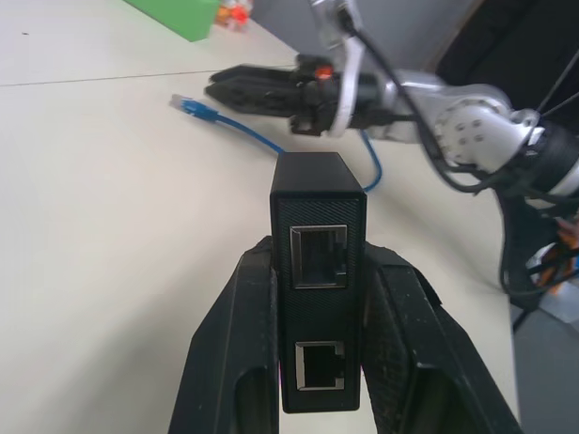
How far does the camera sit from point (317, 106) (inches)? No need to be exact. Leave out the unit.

12

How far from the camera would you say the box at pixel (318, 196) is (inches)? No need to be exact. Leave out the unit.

3

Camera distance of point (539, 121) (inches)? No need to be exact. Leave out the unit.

12

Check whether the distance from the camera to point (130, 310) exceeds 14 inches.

no

